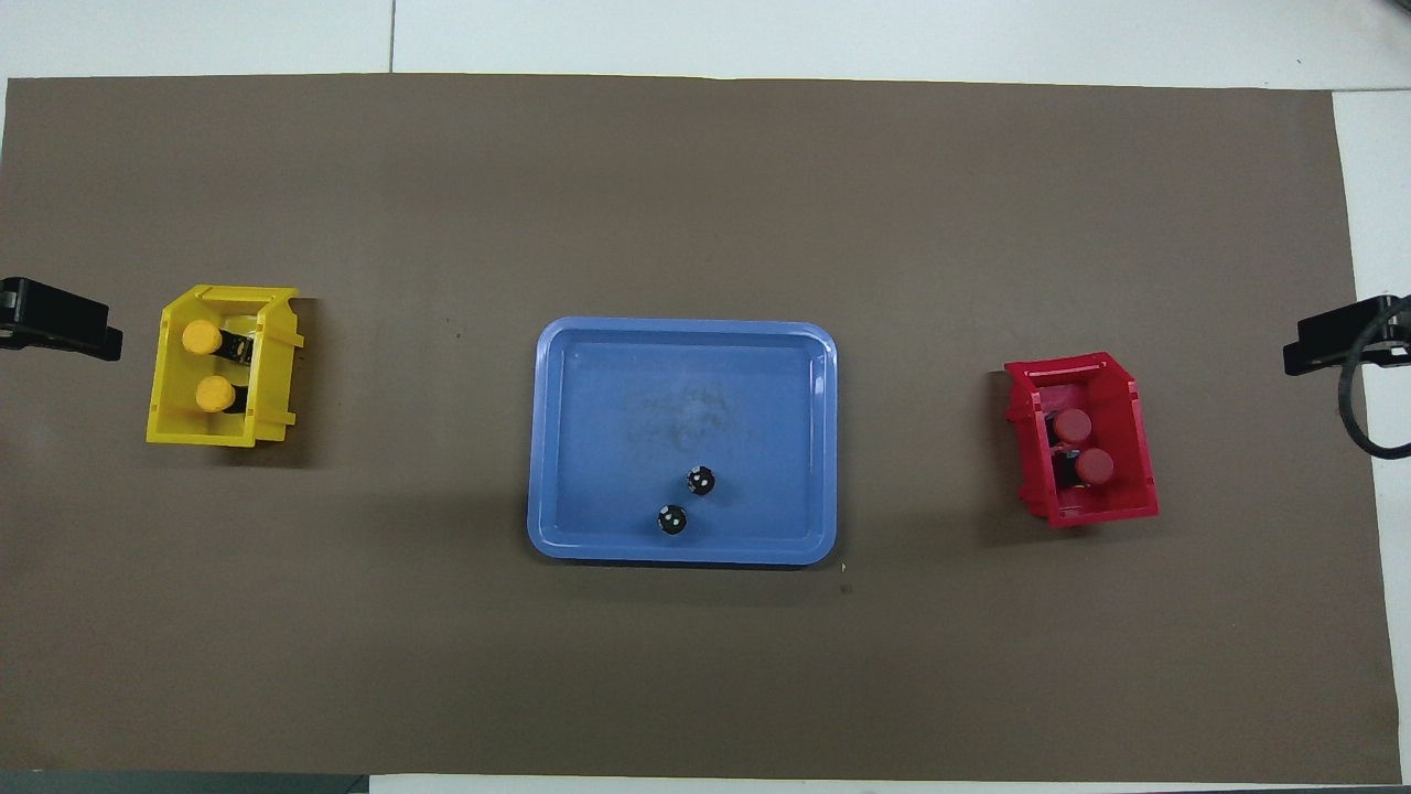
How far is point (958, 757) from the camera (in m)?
0.813
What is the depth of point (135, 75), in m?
0.915
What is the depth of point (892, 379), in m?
0.855
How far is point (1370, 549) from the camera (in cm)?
83.9
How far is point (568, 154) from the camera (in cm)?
89.1
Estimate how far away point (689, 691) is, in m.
0.817
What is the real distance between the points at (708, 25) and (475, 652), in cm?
77.7
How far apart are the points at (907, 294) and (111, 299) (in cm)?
92.5
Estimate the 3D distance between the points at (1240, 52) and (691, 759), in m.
1.046
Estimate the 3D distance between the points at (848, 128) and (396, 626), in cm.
76.3
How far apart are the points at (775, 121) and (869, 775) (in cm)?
74.4
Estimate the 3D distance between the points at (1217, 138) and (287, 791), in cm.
196.7
